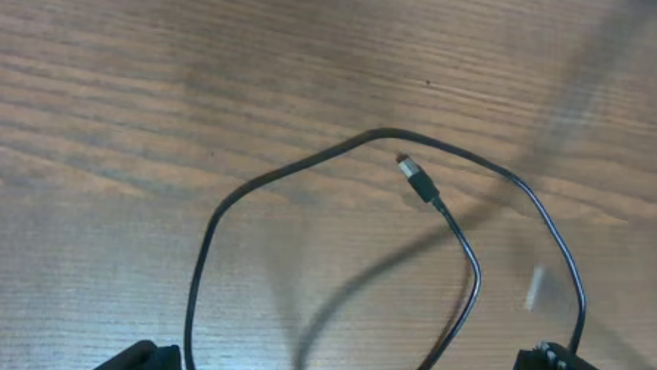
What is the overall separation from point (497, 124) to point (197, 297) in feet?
0.808

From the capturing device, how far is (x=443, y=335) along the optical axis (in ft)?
1.094

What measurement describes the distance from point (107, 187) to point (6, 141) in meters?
0.058

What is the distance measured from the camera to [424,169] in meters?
0.338

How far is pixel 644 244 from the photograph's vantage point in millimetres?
386

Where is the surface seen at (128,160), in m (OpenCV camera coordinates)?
(-0.119, -0.014, 0.288)

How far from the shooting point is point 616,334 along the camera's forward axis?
1.225 ft

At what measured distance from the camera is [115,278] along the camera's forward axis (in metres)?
0.282

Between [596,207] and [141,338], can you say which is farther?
[596,207]

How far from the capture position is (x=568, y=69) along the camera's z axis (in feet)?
1.239

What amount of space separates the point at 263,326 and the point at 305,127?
132 millimetres

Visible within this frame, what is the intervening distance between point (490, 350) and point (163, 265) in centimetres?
23.7

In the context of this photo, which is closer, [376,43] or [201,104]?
[201,104]

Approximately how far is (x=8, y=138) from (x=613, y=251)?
43.4 centimetres

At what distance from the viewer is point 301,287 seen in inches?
12.18

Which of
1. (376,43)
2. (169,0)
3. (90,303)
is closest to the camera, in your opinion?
(90,303)

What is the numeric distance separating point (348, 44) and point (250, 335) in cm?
20.3

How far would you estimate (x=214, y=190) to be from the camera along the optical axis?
300 mm

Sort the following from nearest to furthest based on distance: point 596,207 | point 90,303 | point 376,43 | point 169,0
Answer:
point 90,303 < point 169,0 < point 376,43 < point 596,207

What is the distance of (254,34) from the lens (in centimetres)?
31.3

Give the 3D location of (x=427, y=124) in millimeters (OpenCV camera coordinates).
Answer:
(71, -43, 341)

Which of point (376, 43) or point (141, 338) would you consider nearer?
point (141, 338)

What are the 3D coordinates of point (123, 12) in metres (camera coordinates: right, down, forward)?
(-0.123, -0.103, 0.294)
